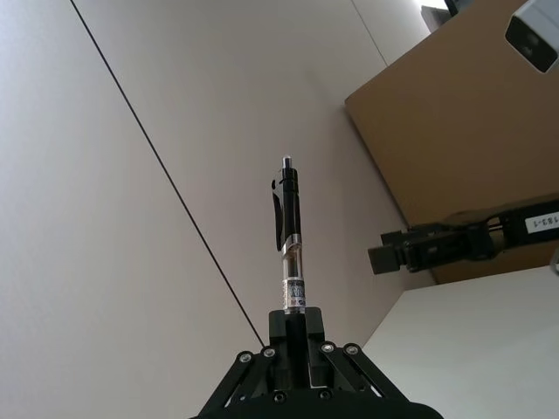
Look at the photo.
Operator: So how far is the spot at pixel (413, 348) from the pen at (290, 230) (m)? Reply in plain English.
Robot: I'd say 0.559 m.
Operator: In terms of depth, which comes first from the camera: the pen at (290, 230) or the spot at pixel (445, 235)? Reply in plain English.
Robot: The nearer one is the pen at (290, 230).
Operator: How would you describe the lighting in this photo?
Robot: Rather dim, with a bright spot at the top right
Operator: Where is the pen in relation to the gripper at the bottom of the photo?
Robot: The pen is upright between the jaws of the gripper.
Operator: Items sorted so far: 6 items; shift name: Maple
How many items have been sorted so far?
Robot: 6 items
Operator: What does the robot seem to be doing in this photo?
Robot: A robot gripper seems to be holding up a pen, perhaps to move it or pass it to another arm.
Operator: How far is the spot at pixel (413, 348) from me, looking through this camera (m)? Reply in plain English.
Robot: Close to 0.619 m.
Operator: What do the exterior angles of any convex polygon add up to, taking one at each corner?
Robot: They add up to 360 degrees.
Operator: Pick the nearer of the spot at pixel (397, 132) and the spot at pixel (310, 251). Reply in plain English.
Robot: The spot at pixel (310, 251).
